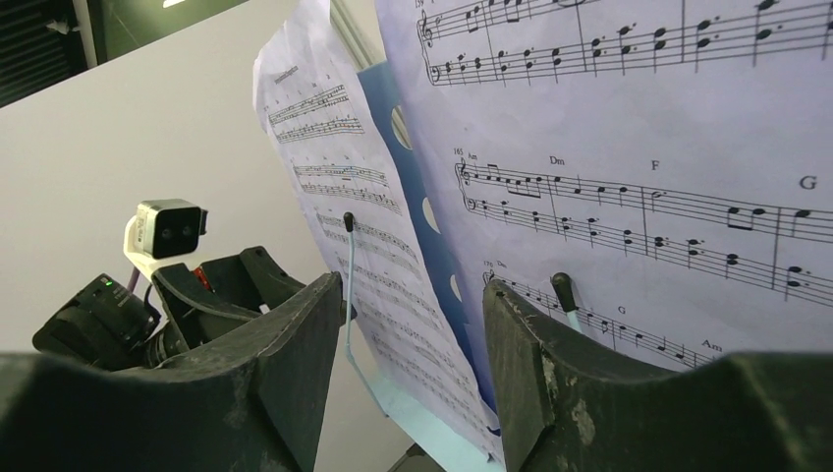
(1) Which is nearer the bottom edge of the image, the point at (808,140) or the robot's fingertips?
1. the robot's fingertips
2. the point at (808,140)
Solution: 1
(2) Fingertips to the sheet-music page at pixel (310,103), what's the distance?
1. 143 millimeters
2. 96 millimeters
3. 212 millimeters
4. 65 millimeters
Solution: 1
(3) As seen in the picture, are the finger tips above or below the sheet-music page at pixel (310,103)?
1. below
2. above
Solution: 1
